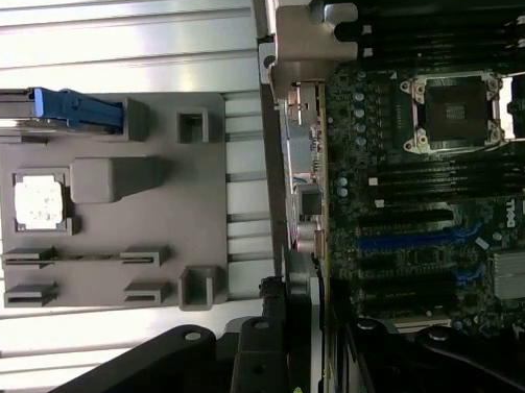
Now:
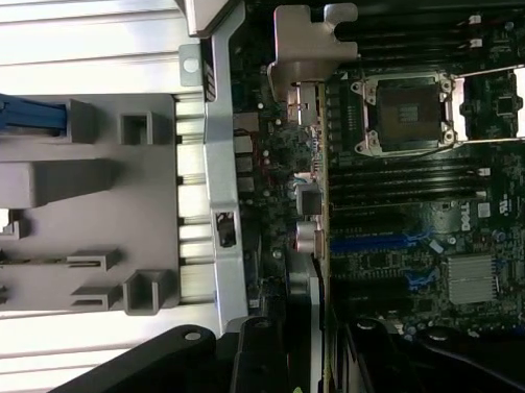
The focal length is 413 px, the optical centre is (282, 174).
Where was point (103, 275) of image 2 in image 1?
[154, 271]
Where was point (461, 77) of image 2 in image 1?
[509, 76]
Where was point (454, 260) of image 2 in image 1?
[500, 255]
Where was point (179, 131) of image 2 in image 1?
[227, 129]
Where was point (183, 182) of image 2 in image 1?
[232, 180]
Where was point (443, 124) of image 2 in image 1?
[489, 122]
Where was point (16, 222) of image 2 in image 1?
[69, 219]
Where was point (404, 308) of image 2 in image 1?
[449, 303]
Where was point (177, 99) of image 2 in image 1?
[227, 98]
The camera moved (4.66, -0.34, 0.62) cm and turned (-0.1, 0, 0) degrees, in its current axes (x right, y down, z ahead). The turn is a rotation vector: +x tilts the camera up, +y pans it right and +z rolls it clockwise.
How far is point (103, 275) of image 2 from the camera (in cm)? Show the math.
Match in image 1: (154, 271)
Lens distortion: small
Corrected for the turn = (154, 271) rotated by (0.1, 0, 0) degrees = (154, 270)
Parallax in x = 154 - 103 = 51 px
Pixels from centre = 154 - 282 = -128 px
Depth = (focal length * move right - pixels from centre * move ahead) / parallax = (413 * 4.66 - (-128) * 0.62) / 51 = (1924.58 - (-79.36)) / 51 = 2003.94 / 51 = 39.3 cm
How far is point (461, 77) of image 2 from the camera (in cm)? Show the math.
Match in image 1: (509, 76)
Lens distortion: small
Corrected for the turn = (509, 76) rotated by (0.1, 0, 0) degrees = (509, 75)
Parallax in x = 509 - 461 = 48 px
Pixels from centre = 509 - 282 = 227 px
Depth = (focal length * move right - pixels from centre * move ahead) / parallax = (413 * 4.66 - 227 * 0.62) / 48 = (1924.58 - 140.74) / 48 = 1783.84 / 48 = 37.2 cm
